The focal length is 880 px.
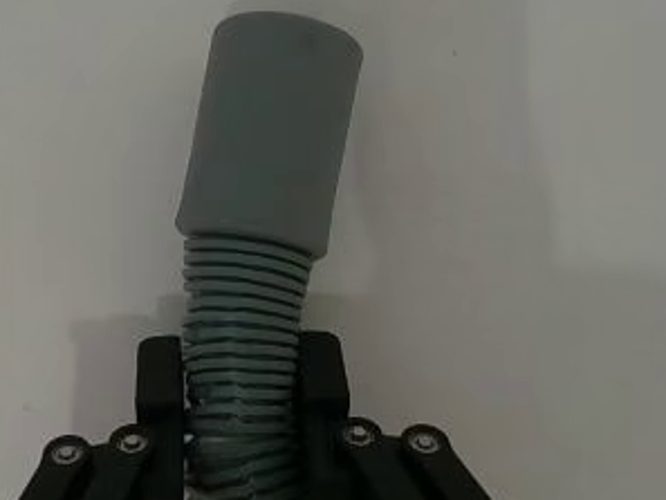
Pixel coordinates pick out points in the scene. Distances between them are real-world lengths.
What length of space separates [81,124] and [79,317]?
0.119 feet

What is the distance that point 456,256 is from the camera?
16.3cm

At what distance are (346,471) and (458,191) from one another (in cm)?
5.4

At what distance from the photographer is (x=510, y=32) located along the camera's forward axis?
16.4 centimetres

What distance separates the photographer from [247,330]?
0.509 feet

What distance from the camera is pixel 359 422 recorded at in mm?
154

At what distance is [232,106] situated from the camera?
0.16 m

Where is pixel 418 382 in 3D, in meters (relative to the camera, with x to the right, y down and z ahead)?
(0.015, 0.024, 0.162)

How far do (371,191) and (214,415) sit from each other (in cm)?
4.9

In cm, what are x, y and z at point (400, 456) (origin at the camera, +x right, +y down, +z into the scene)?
(1.1, 3.5, 15.0)

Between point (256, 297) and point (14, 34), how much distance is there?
0.07m

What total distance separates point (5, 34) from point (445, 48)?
82 mm

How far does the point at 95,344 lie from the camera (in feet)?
0.53

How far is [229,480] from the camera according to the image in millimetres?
152

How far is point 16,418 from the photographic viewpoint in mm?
160

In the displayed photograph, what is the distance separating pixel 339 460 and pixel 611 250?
0.199 feet

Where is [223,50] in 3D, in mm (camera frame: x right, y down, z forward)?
(-20, -36, 159)

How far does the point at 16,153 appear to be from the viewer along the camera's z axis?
161 mm
